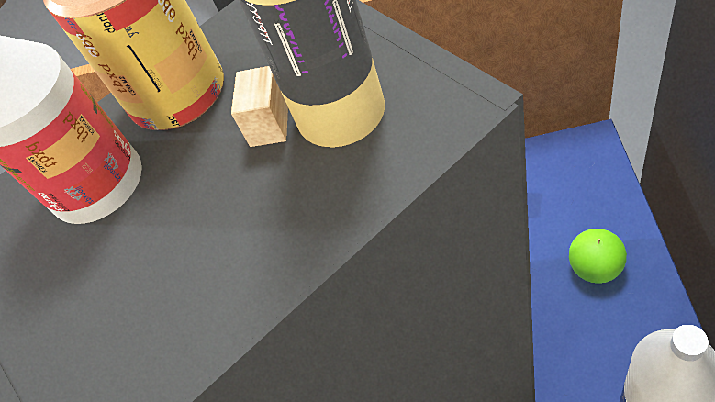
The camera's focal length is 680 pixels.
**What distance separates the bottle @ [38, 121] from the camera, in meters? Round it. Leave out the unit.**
0.37

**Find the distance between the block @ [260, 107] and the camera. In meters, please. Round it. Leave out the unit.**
0.42

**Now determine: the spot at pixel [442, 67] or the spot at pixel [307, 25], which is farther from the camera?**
spot at pixel [442, 67]

